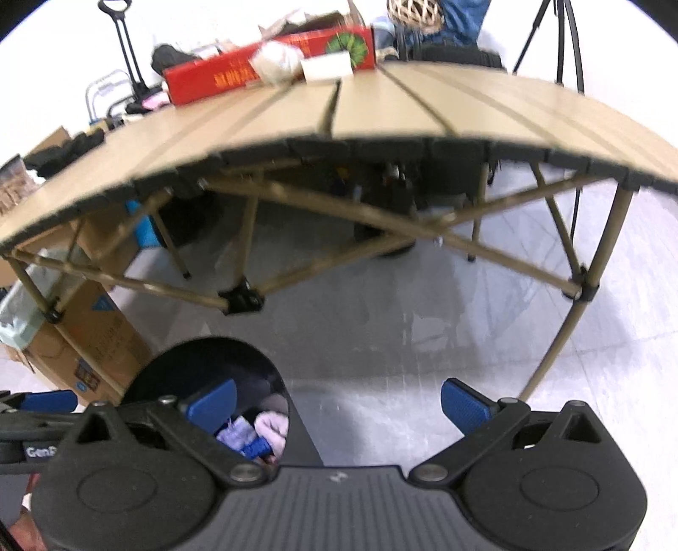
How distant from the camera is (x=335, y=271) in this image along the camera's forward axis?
82.3cm

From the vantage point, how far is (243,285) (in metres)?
0.335

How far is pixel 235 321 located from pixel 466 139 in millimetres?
709

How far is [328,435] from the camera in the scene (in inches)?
20.96

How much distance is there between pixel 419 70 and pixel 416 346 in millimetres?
514

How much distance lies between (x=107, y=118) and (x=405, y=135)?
988mm

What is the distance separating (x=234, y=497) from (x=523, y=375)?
2.134ft

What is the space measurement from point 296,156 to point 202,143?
0.074m

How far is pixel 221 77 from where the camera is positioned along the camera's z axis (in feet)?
1.188

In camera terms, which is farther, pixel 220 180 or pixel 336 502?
pixel 220 180

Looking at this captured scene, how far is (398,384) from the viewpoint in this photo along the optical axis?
1.925 feet

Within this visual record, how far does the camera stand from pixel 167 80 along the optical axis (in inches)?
13.97

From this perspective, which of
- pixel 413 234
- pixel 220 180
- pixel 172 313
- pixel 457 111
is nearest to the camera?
pixel 457 111

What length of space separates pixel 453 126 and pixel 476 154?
0.85 inches

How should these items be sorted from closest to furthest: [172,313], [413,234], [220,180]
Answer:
[220,180]
[413,234]
[172,313]

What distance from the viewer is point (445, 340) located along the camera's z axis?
639mm

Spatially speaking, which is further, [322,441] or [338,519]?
[322,441]

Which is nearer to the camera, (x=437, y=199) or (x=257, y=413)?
(x=257, y=413)

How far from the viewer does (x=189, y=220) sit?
1.029 meters

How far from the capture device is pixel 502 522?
3.8 centimetres

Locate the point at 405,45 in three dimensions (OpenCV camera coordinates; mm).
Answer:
(136, -545, 481)

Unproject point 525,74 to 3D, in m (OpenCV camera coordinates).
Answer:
(0.754, -0.943, 0.852)

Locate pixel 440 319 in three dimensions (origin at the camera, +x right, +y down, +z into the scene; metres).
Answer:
(0.222, 0.030, 0.680)
